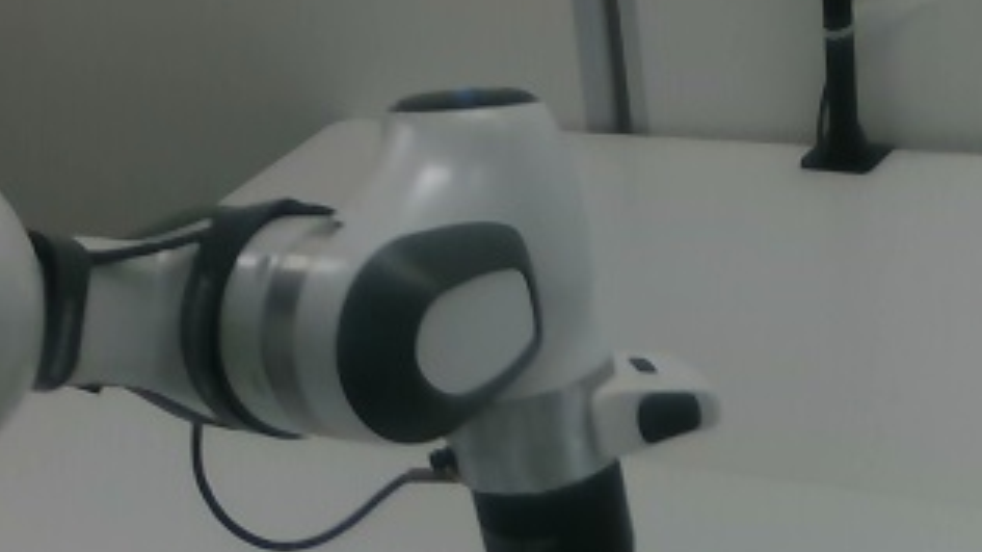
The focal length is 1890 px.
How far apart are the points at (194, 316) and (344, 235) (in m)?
0.08
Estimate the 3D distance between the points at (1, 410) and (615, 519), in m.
0.35
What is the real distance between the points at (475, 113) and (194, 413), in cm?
18.7
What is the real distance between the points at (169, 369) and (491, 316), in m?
0.15
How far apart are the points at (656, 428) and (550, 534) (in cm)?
7.1
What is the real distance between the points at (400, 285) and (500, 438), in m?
0.12
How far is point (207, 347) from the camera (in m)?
0.81
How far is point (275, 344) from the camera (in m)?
0.78
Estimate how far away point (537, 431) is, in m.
0.86
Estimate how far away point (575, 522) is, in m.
0.89
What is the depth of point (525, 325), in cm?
81.5
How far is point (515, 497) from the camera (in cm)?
91.2
